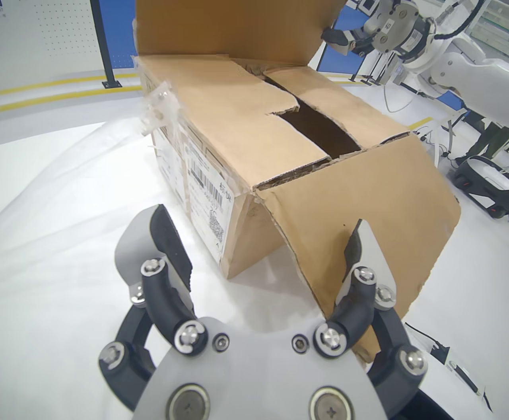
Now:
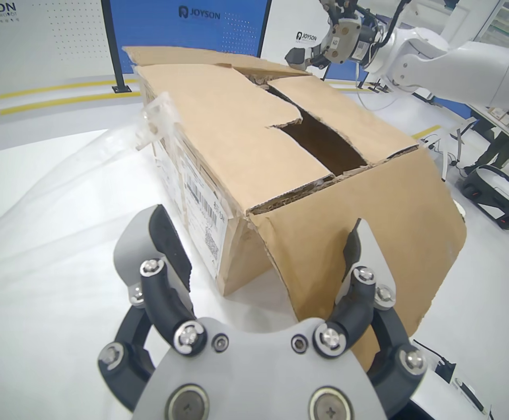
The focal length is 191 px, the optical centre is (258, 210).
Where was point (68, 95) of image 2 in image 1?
[57, 91]
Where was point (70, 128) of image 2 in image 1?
[61, 125]
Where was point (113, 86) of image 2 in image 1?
[103, 82]
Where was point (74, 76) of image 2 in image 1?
[63, 72]
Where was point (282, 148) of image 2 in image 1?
[283, 133]
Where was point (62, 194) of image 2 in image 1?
[63, 186]
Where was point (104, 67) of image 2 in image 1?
[94, 62]
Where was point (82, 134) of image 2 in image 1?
[78, 127]
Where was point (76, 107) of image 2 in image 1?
[66, 104]
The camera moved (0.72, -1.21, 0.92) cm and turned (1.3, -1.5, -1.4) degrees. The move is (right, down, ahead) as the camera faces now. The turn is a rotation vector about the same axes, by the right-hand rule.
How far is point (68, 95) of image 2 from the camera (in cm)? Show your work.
Same point in image 1: (57, 91)
Lens distortion: too large to triangulate
Depth: about 138.6 cm
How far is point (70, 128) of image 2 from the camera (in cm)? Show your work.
Same point in image 1: (61, 125)
Lens distortion: too large to triangulate
Depth: about 120.4 cm
